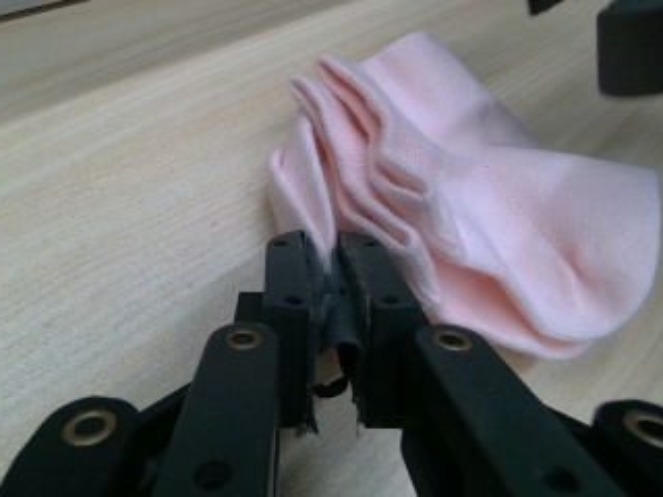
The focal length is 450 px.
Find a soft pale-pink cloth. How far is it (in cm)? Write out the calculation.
Pixel: (514, 224)
Endpoints: (298, 102), (637, 307)
Apparent size = √((637 - 298)² + (307 - 102)²) = 396 px
Physical size ≈ 8.9 cm
Distance = focal length × physical size / apparent size = 450 × 8.9 / 396 = 10.1 cm
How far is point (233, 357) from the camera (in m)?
0.06
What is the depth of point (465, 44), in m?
0.20
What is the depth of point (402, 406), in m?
0.07
